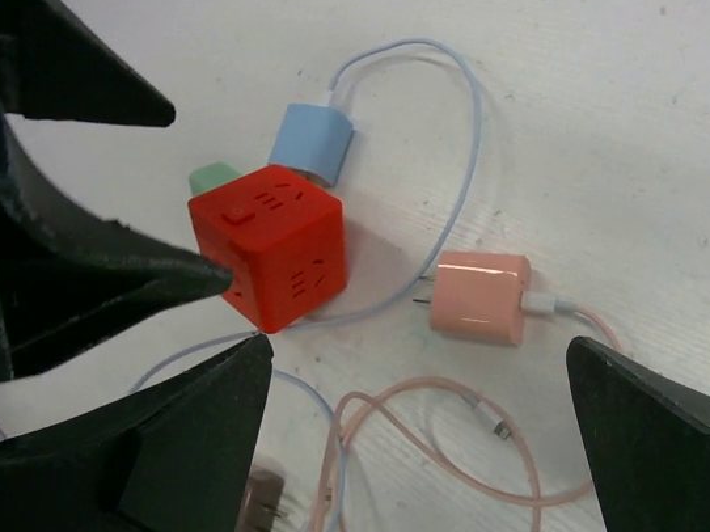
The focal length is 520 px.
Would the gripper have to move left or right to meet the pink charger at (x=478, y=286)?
Right.

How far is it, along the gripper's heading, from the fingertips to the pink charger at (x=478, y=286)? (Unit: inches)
About 3 inches.

